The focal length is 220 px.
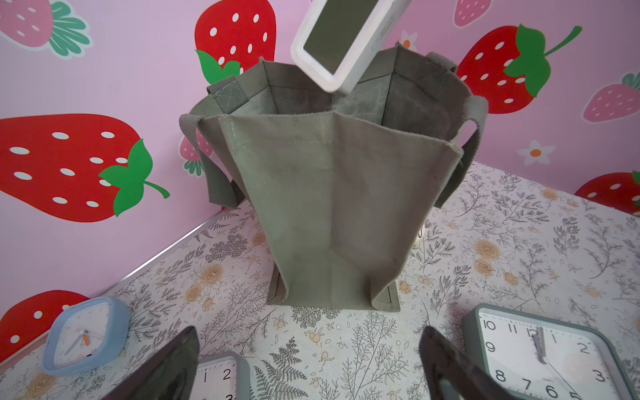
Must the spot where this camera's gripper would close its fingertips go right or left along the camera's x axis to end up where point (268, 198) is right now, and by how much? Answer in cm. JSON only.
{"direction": "left", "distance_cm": 4.6}

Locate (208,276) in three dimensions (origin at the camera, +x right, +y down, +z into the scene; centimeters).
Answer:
(-19.7, 12.3, 42.4)

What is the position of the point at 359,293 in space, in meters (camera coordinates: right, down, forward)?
(0.076, 0.132, 0.363)

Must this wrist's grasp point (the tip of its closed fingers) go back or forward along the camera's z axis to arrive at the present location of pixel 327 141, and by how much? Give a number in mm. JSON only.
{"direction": "forward", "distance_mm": 82}

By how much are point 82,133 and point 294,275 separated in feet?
1.204

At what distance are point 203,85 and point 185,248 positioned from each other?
0.305m

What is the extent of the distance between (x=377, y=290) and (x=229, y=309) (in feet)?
0.801

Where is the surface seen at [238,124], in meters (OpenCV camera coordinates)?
(-0.058, -0.059, 0.174)

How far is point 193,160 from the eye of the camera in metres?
0.456

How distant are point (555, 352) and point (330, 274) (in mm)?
287

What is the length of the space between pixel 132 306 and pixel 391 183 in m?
0.480

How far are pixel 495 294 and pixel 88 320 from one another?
0.643m

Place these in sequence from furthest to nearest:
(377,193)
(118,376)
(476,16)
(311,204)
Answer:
1. (476,16)
2. (118,376)
3. (311,204)
4. (377,193)

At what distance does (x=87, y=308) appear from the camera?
364mm

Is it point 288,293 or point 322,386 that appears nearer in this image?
point 322,386

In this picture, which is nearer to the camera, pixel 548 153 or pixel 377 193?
pixel 377 193

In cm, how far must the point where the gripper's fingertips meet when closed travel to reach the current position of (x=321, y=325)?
27.8

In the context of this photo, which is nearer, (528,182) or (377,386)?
(377,386)

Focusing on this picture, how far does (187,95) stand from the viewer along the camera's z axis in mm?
401

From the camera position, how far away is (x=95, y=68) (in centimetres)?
30.5

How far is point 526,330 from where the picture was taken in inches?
11.34

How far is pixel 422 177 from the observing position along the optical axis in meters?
0.163

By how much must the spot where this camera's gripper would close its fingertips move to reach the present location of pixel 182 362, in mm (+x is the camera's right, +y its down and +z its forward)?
(-47, 3, -14)

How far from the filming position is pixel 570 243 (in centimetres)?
38.6

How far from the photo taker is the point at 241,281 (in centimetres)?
40.9

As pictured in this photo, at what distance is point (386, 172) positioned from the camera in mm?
175

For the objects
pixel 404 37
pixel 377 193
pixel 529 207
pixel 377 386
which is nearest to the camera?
pixel 377 193
